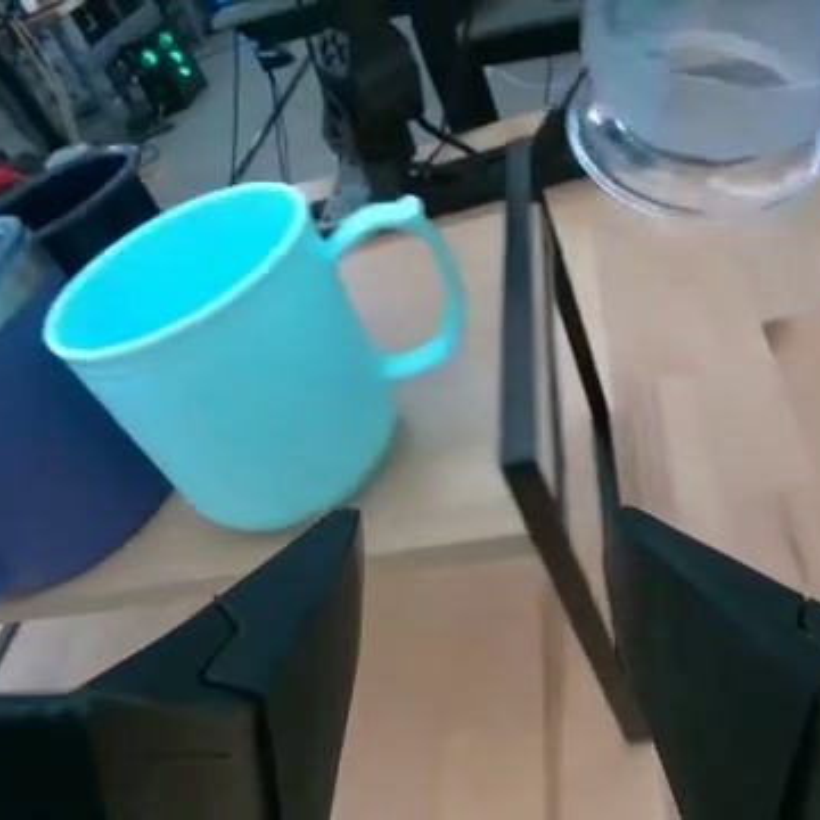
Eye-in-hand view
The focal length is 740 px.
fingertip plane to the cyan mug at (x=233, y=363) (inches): 3.6
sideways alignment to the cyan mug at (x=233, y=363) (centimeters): left 6.0
